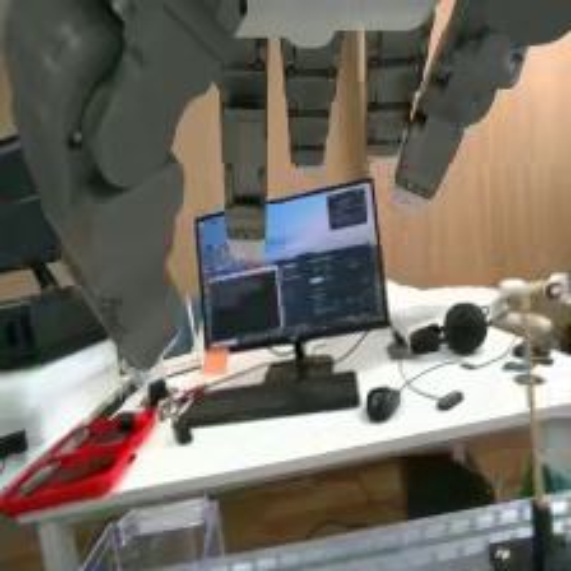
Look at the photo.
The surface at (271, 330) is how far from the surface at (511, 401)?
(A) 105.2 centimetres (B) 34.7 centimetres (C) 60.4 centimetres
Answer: C
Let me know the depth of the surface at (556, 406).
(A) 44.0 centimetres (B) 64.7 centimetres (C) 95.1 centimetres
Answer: B
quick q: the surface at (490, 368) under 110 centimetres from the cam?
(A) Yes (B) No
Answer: A
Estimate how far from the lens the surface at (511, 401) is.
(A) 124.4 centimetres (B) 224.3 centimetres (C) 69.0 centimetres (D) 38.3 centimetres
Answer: C
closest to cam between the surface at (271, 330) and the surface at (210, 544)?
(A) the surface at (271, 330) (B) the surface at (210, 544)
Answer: B
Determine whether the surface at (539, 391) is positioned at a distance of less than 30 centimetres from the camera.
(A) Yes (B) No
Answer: B
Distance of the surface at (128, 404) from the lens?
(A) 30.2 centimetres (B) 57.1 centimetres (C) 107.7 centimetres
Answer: C
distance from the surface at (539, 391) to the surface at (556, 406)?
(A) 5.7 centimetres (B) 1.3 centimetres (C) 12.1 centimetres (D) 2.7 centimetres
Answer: A
